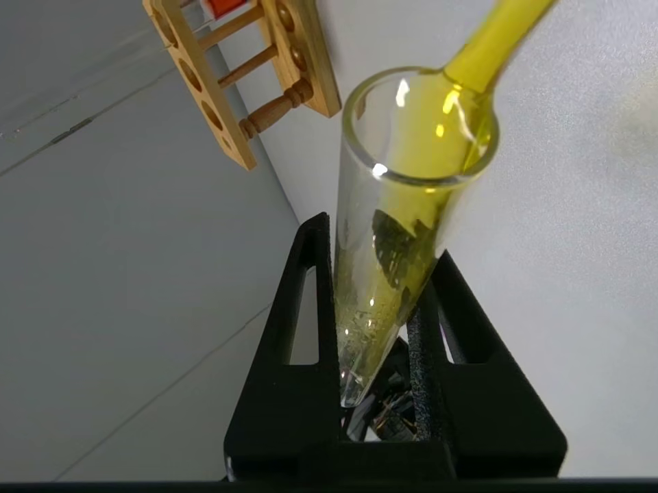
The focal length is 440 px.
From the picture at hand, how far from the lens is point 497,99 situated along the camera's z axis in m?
0.20

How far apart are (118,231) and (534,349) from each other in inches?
18.12

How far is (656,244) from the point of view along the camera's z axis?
0.594 ft

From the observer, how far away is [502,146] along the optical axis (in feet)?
0.72

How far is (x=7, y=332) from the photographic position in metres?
0.50

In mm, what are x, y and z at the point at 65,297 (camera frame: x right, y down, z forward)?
(-316, 61, 527)

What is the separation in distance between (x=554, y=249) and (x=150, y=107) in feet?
1.38

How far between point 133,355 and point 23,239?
0.785 feet

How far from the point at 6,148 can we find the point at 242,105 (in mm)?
247

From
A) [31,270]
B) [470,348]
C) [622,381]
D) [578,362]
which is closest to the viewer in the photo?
[470,348]

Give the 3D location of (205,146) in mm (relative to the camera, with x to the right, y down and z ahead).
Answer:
(-150, -122, 539)

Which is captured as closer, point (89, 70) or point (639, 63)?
point (639, 63)

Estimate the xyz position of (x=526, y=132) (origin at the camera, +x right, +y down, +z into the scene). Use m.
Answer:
(0.090, -0.052, 0.201)

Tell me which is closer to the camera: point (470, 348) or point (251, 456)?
point (251, 456)

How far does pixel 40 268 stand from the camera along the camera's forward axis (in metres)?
0.49

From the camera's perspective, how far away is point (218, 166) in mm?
563

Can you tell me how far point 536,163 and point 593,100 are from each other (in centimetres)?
4.7

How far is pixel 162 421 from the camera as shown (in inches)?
29.17

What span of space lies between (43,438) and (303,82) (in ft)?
2.02

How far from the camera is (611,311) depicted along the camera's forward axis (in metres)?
0.23

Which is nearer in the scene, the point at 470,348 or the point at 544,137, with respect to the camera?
the point at 470,348

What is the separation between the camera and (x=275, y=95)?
42.9cm

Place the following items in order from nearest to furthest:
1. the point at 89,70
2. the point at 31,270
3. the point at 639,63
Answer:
the point at 639,63 → the point at 89,70 → the point at 31,270
